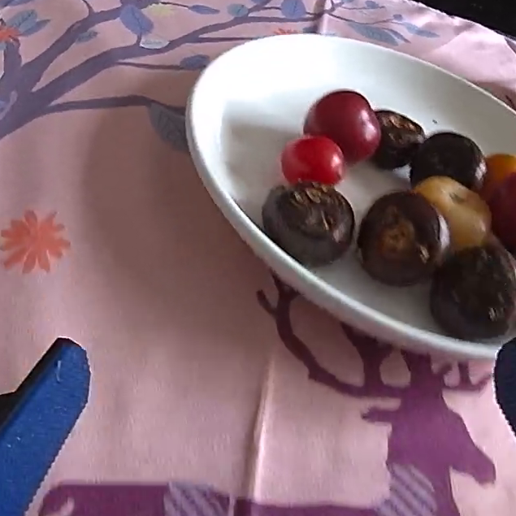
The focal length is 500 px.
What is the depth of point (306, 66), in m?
0.321
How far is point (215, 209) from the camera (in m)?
0.233
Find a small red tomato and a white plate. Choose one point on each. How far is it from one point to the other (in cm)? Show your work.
Small red tomato: pixel (314, 159), depth ≈ 23.1 cm
White plate: pixel (220, 110), depth ≈ 25.4 cm
Gap across the image ≈ 5.4 cm
Depth gap = 25.4 - 23.1 = 2.3 cm
Straight-line distance = √(gap across the image² + depth gap²) = √(5.4² + 2.3²) = 5.9 cm
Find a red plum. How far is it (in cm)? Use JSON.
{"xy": [342, 124], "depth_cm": 24.9}
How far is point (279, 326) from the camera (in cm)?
19.6
